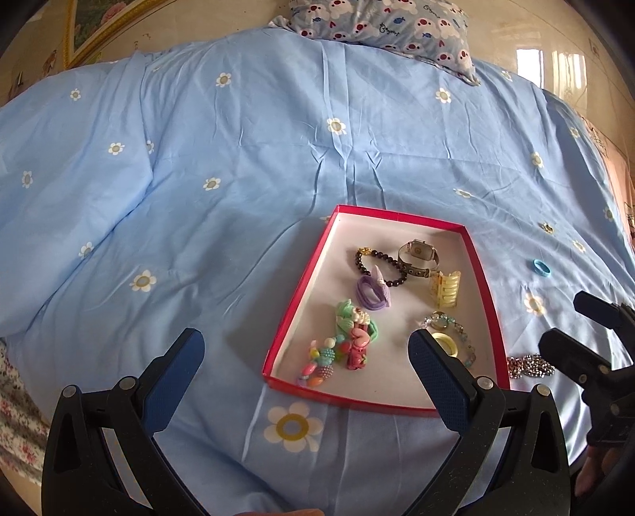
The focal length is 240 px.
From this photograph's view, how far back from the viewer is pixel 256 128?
0.524 meters

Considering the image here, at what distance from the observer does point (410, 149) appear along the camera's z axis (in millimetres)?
504

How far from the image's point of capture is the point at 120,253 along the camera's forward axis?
389 mm

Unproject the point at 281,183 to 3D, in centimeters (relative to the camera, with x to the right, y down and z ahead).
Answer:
(-5.3, -17.2, 52.1)

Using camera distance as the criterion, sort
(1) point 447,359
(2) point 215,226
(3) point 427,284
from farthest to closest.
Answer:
(2) point 215,226
(3) point 427,284
(1) point 447,359

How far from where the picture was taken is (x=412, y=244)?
30.6cm

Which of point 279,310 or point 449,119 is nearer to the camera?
point 279,310

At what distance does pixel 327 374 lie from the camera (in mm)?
187

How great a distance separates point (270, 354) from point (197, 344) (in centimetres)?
10.0

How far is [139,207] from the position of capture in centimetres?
53.2

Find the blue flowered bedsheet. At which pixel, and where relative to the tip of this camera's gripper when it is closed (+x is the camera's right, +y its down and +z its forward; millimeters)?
(238,179), offset (-158, -228, 410)

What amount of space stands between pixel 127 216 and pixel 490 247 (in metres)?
0.789

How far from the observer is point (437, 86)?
45.2cm

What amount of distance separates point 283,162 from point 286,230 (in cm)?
24.7

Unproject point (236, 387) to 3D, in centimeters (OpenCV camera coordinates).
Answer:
(-6.2, 11.4, 19.4)

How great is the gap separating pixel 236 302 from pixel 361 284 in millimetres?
142

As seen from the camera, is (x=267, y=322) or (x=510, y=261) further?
(x=510, y=261)

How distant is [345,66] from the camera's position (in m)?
0.464
